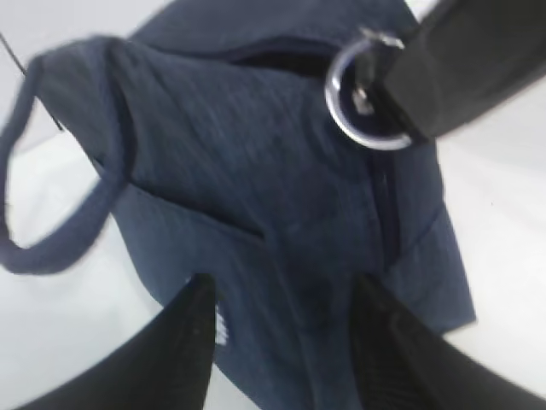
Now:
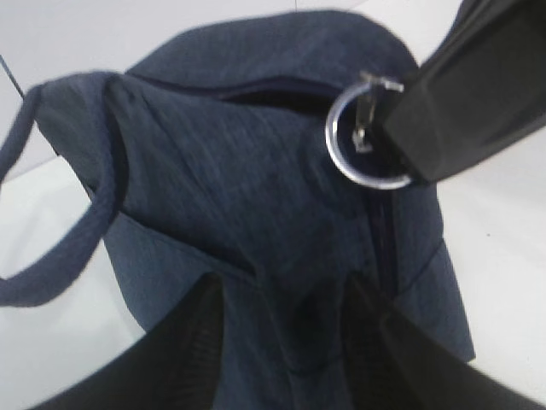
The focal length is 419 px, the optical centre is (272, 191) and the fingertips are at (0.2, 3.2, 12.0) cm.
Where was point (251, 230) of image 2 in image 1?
[258, 193]
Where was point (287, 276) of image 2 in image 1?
[295, 237]
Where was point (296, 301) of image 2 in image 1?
[307, 267]
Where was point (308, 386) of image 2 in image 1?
[317, 343]
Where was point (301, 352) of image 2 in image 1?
[310, 312]
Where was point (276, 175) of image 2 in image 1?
[280, 138]
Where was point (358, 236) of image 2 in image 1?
[362, 201]
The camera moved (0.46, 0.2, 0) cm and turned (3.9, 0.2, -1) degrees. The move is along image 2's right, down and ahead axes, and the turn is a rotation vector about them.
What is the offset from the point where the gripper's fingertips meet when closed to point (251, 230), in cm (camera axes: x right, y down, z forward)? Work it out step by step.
In image 1: (258, 193)
Lens distortion: small
Without the rotation = (258, 193) rotated by (-3.9, -0.2, 1) degrees = (256, 221)
Parallax in y = 221 − 230 = -9 px, too small to triangulate
Estimated depth ≈ 12.0 cm
Right of the camera = (x − centre x) × depth ÷ focal length = (251 − 272) × 12.0 ÷ 419 = -0.6 cm
Down from the camera = (y − centre y) × depth ÷ focal length = (230 − 191) × 12.0 ÷ 419 = 1.1 cm
From the fingertips = (right, down, depth) − fingertips = (-0.6, 1.1, 12.0) − (0.2, 3.2, 12.0) = (-0.8, -2.1, 0.0) cm
If I closed now, would that point be between the fingertips? no
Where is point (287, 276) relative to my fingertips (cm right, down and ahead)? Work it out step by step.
In image 1: (295, 237)
Lens distortion: small
Without the rotation = (295, 237) rotated by (-3.9, -0.2, 1) degrees = (293, 267)
Parallax in y = 267 − 276 = -9 px, too small to triangulate
Estimated depth ≈ 12.3 cm
Right of the camera = (x − centre x) × depth ÷ focal length = (287 − 272) × 12.3 ÷ 419 = 0.4 cm
Down from the camera = (y − centre y) × depth ÷ focal length = (276 − 191) × 12.3 ÷ 419 = 2.5 cm
From the fingertips = (right, down, depth) − fingertips = (0.4, 2.5, 12.3) − (0.2, 3.2, 12.0) = (0.2, -0.7, 0.3) cm
If I closed now, would that point be between the fingertips? yes
